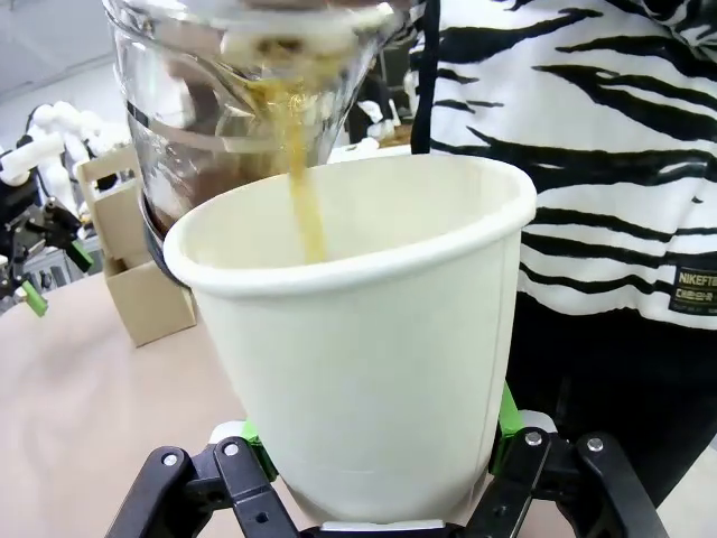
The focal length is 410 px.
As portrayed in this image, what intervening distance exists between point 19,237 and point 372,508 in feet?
1.462

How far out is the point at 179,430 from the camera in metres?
0.296

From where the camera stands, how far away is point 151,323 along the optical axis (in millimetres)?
434

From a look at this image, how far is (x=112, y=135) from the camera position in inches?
70.03

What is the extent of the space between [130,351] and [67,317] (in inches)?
9.36

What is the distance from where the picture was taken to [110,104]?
4.662 m

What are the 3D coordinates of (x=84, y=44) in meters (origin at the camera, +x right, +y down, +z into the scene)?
(-3.514, -2.998, 3.739)

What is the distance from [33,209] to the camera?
0.348m

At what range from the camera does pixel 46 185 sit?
157.9 centimetres

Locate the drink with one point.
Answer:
[303,186]

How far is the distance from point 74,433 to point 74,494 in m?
0.084

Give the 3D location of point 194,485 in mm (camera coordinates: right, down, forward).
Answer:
(-42, 52, 88)

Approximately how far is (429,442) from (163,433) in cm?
29.3

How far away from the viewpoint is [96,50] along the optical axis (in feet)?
13.288

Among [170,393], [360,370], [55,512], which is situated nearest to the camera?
[360,370]

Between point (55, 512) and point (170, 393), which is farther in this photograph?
point (170, 393)

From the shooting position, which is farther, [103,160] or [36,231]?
[103,160]

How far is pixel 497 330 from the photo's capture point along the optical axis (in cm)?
7.6
